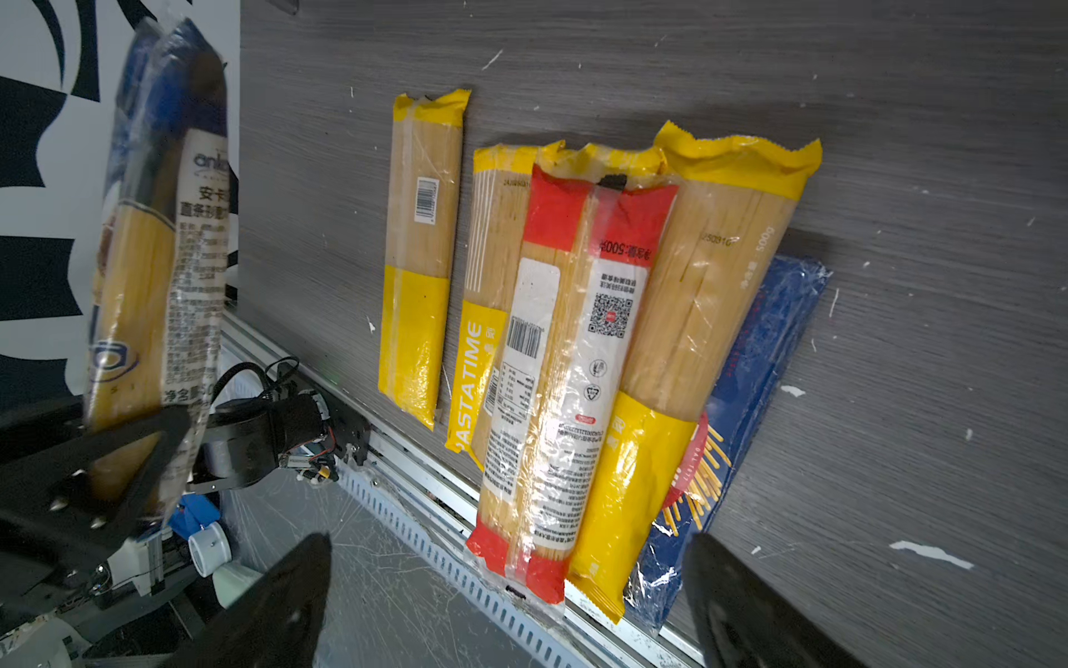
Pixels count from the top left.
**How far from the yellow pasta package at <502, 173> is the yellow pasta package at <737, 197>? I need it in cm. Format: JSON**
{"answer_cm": 17.7}

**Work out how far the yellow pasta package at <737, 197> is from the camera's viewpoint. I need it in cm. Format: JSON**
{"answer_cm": 20.3}

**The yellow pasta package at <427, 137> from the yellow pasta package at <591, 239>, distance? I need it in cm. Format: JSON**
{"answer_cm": 21.1}

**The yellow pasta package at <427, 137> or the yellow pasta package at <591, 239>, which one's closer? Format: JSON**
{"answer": "yellow pasta package at <591, 239>"}

